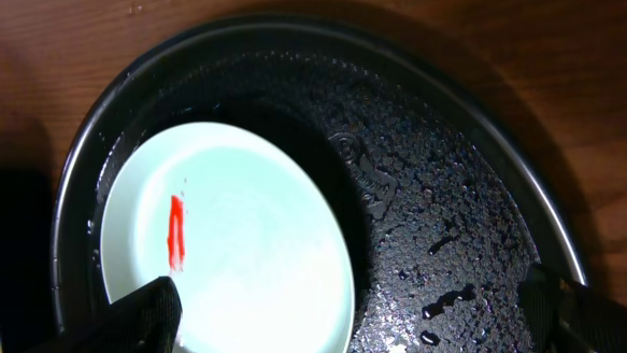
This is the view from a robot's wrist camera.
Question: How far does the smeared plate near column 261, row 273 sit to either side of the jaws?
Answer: Left: 5.0 centimetres

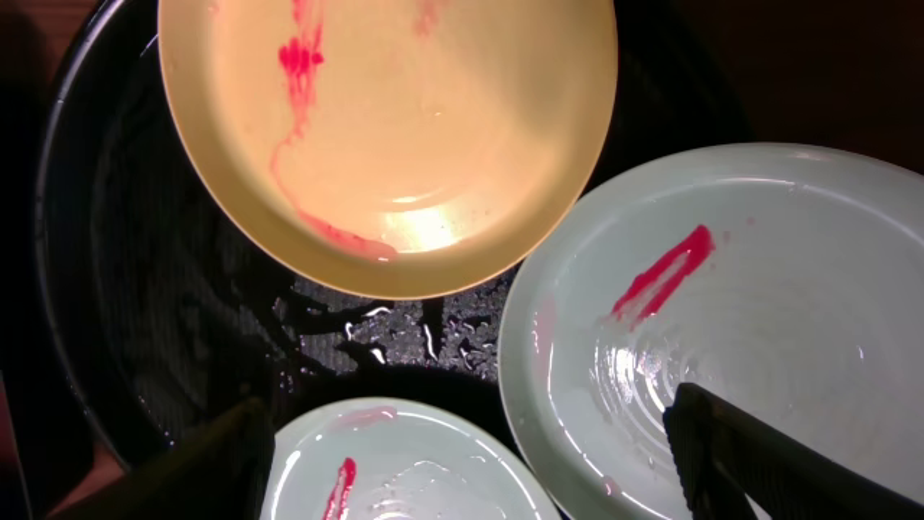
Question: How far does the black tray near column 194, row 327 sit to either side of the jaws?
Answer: Left: 14.8 centimetres

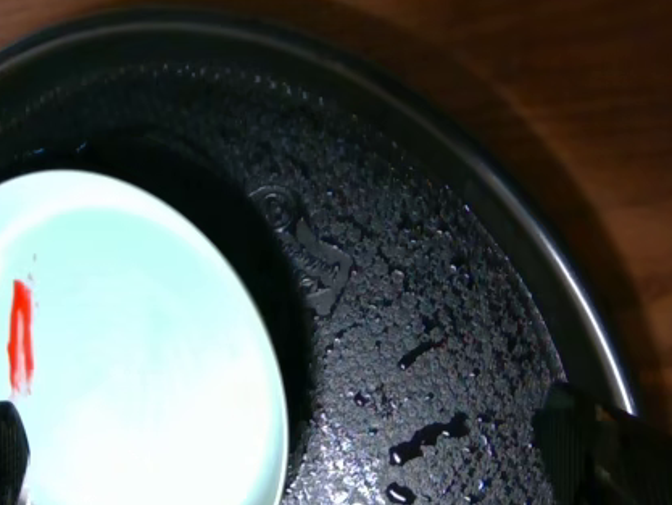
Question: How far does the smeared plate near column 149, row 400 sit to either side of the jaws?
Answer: Left: 5.0 centimetres

